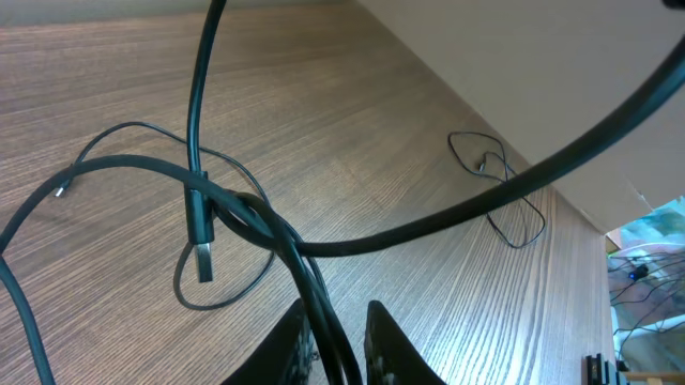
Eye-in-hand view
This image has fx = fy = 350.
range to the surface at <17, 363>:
205 mm
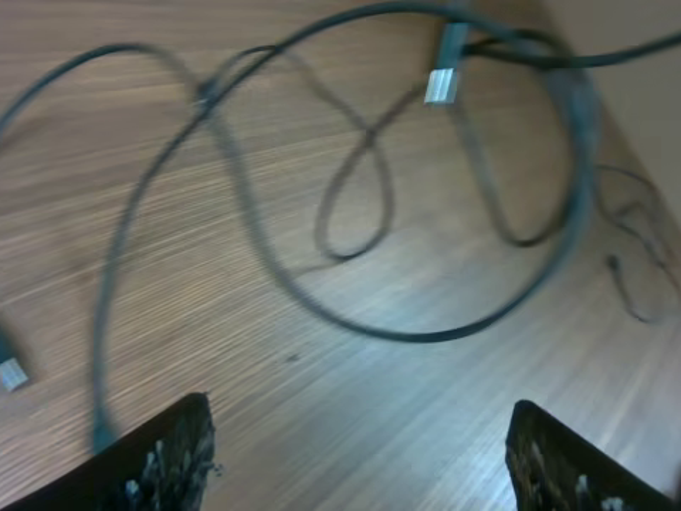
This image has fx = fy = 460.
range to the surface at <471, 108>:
544 mm
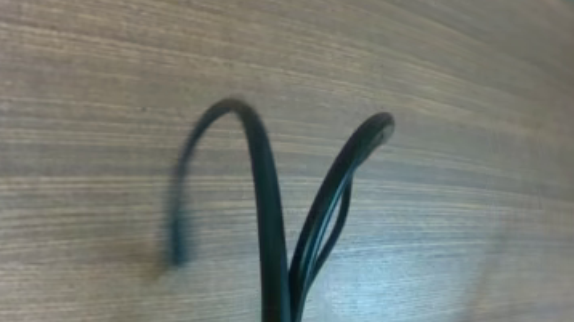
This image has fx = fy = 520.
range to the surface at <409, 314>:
336 mm
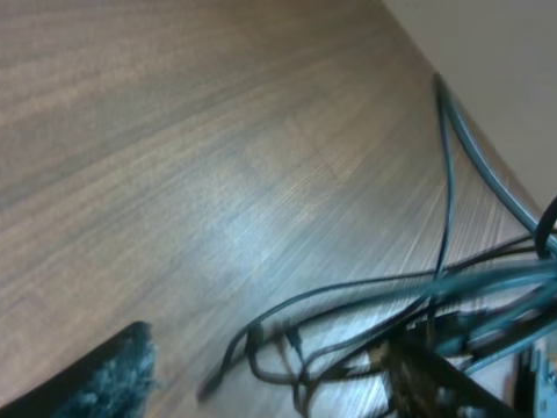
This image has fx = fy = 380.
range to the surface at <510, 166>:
792 mm
